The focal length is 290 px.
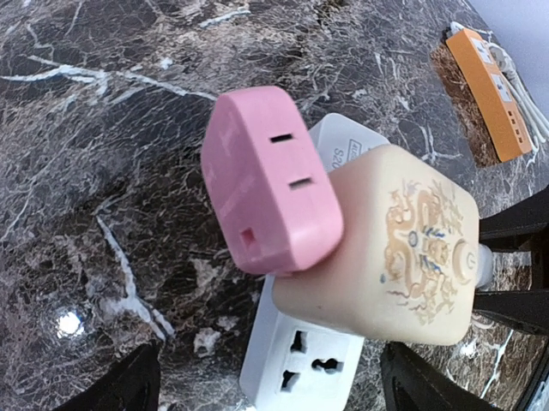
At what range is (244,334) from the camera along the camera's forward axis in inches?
5.69

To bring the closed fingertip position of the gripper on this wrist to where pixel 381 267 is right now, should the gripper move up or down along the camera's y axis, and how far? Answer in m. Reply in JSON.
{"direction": "up", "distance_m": 0.039}

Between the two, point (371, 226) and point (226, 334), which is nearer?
point (371, 226)

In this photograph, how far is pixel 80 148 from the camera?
135 mm

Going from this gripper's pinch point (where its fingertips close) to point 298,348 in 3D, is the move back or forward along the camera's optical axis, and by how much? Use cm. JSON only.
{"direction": "forward", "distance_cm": 2.9}

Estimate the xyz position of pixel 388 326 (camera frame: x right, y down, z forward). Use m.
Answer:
(0.031, 0.031, 0.067)

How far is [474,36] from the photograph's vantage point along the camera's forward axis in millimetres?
246

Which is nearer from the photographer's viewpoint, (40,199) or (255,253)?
(255,253)

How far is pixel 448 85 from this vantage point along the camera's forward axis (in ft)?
0.806

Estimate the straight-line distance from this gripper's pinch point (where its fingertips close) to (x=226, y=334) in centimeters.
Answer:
5.6

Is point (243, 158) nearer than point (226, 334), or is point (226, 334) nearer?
point (243, 158)

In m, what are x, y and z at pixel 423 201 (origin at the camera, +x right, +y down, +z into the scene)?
(0.046, -0.001, 0.078)

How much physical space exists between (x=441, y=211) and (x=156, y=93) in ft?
0.504

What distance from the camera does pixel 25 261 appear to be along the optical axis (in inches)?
4.54

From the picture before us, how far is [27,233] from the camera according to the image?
118 millimetres

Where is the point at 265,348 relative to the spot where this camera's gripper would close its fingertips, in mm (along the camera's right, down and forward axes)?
(-3, 9, 27)

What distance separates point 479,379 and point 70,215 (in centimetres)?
34.6

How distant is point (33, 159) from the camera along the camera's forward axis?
12.5 cm

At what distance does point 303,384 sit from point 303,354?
0.052 ft

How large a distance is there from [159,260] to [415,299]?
11.6 cm

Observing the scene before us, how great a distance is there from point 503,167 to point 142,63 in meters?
0.360

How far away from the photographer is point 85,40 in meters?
0.144

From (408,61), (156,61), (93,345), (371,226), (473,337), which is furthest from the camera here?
(408,61)

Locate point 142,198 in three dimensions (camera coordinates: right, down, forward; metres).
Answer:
(-0.064, -0.004, 0.142)

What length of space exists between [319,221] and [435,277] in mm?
40

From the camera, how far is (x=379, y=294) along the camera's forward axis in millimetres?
67

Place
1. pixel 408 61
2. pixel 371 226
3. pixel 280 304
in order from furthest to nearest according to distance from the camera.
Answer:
pixel 408 61 → pixel 280 304 → pixel 371 226
